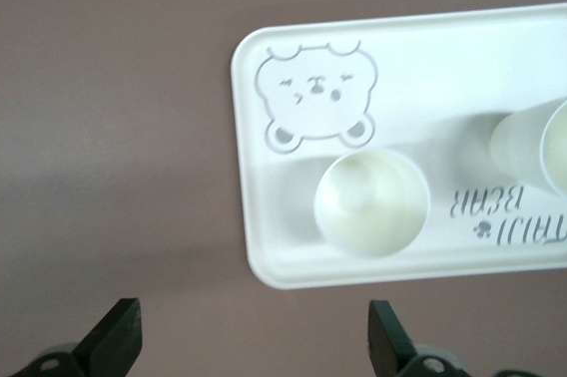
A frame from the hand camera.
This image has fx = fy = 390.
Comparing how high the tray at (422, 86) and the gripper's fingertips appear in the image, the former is higher.
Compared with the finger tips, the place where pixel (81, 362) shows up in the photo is lower.
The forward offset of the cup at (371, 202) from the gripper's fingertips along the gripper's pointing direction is 178 mm.
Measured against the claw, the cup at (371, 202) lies right.
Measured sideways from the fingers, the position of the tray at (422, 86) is 133 mm to the right.
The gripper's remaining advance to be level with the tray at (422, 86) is 176 mm.
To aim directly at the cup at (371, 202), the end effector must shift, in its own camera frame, up.
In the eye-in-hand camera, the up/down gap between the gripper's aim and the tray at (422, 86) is 123 mm up.
